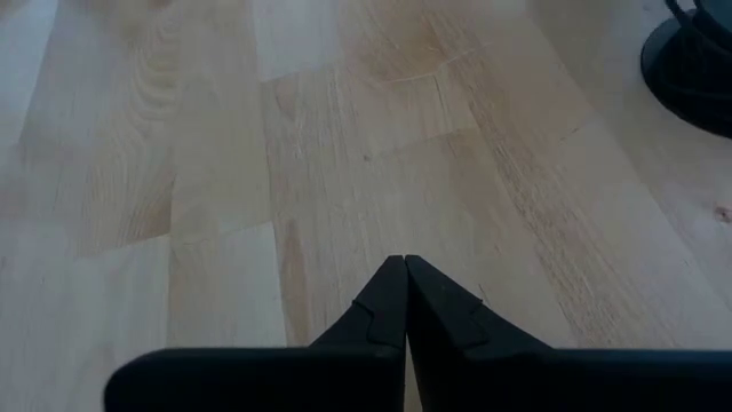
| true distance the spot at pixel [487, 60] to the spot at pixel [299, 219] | 106 mm |
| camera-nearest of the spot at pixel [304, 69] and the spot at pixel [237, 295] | the spot at pixel [237, 295] |
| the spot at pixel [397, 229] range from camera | 133 mm |
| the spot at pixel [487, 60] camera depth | 161 mm |
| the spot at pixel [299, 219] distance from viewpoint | 142 mm |
